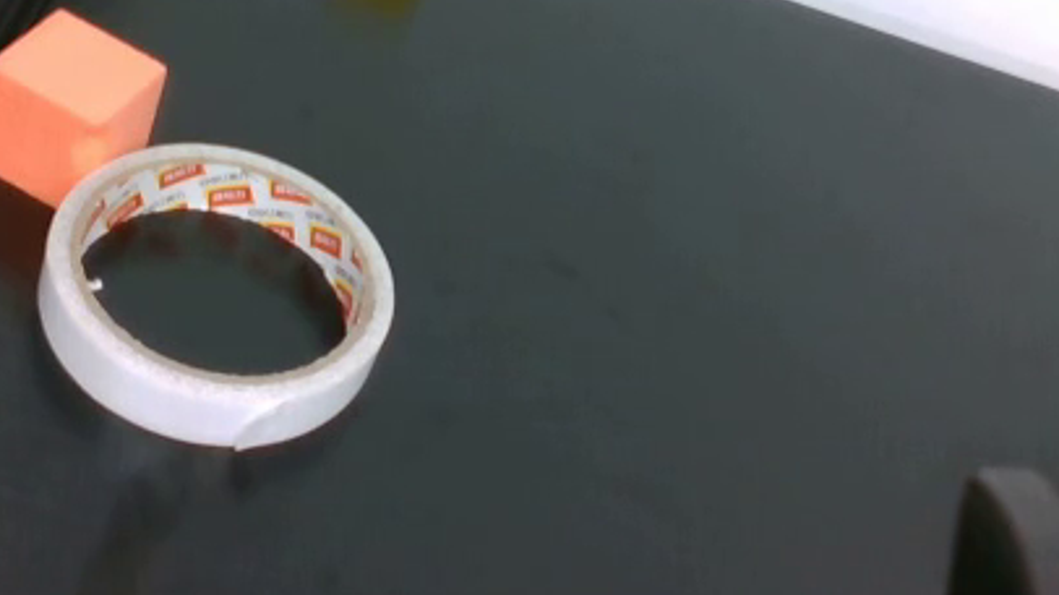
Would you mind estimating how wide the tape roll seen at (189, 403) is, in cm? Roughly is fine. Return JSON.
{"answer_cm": 9}
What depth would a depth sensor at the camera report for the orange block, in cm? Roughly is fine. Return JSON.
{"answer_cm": 44}
